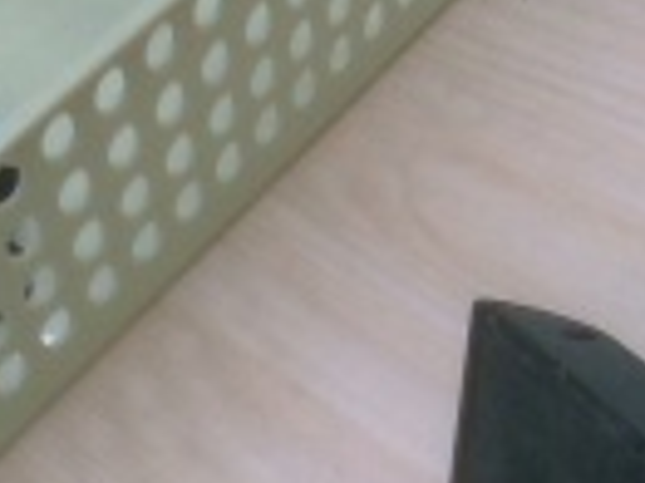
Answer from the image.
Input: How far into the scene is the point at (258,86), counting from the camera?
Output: 0.259 m.
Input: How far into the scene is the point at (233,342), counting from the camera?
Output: 0.254 m.
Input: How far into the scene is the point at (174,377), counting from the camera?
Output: 0.249 m.
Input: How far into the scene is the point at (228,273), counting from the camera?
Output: 0.268 m.
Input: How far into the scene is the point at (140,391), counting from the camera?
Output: 0.246 m.
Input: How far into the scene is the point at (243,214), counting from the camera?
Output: 0.280 m.
